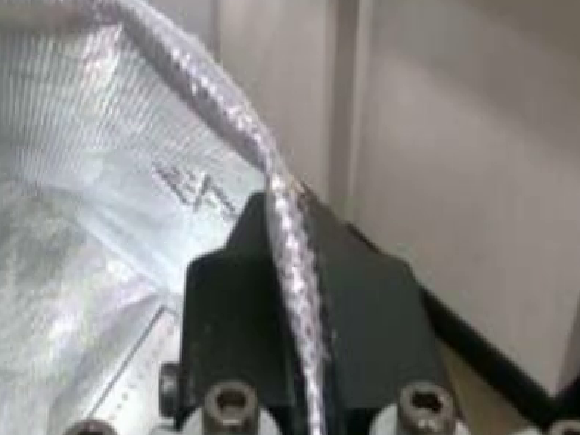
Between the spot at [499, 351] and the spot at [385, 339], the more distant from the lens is the spot at [499, 351].
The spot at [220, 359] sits 10.7 cm from the camera.
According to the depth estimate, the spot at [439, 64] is 115.1 cm from the camera.
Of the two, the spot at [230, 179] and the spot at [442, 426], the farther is the spot at [230, 179].
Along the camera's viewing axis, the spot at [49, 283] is 19.4 cm out.
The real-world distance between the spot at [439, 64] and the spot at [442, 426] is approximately 109.6 cm.
